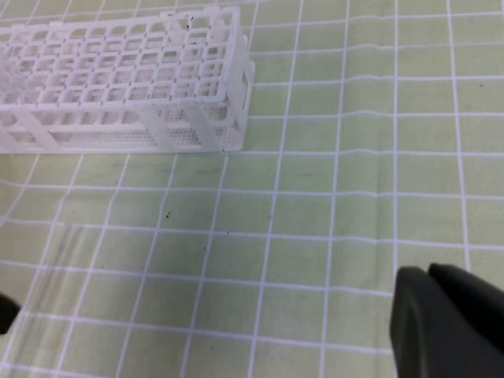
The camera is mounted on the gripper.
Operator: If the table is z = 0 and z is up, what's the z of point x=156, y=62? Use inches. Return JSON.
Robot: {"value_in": 2.4}
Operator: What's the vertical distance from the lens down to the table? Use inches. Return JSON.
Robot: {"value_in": 13.1}
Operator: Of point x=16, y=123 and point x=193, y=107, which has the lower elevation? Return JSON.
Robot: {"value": "point x=16, y=123"}
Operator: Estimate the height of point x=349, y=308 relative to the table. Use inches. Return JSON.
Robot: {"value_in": 0.0}
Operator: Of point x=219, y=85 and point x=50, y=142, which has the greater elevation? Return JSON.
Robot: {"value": "point x=219, y=85"}
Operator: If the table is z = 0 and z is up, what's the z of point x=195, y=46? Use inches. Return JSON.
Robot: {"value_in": 2.5}
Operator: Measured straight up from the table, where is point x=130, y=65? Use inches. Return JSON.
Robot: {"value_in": 2.4}
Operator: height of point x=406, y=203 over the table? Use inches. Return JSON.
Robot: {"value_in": 0.0}
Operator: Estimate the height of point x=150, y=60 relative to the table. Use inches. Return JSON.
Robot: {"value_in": 2.4}
